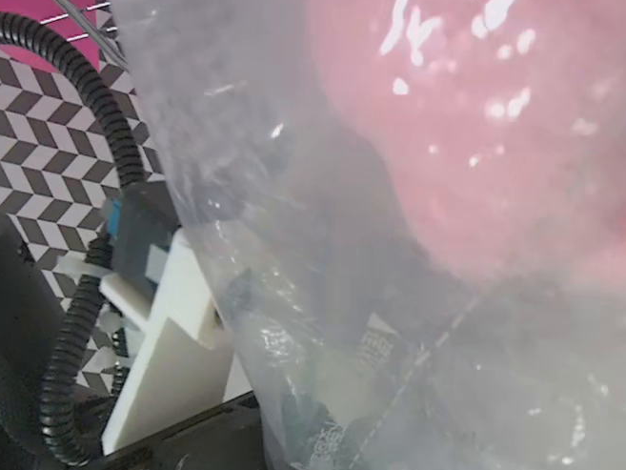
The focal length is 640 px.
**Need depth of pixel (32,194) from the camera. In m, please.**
0.728 m or so.

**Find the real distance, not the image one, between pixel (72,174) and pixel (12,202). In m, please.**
About 0.072 m.

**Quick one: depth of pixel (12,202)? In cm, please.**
Roughly 71.9 cm from the viewpoint.

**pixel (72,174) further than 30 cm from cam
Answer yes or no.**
Yes.

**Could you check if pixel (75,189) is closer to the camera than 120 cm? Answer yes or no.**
Yes.

